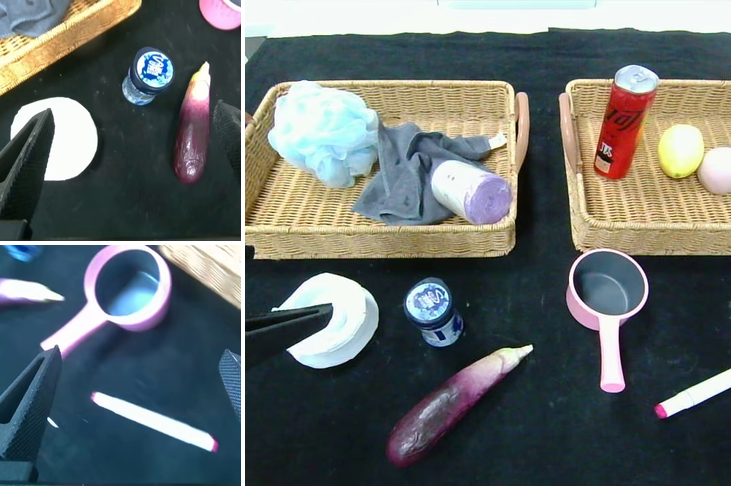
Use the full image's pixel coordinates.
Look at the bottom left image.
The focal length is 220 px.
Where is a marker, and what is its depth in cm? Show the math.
Position in the image: (153, 420)
Endpoints: (92, 394), (217, 446)
Apparent size = √((217 - 92)² + (446 - 394)²) = 135 px
True size ≈ 16.5 cm
Distance from the camera = focal length · true size / apparent size = 220 · 16.5 / 135 = 26.9 cm
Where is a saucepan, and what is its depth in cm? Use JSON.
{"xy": [129, 289], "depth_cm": 29.0}
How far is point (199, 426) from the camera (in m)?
0.258
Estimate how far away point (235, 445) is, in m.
0.247
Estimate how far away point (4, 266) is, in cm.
34.3
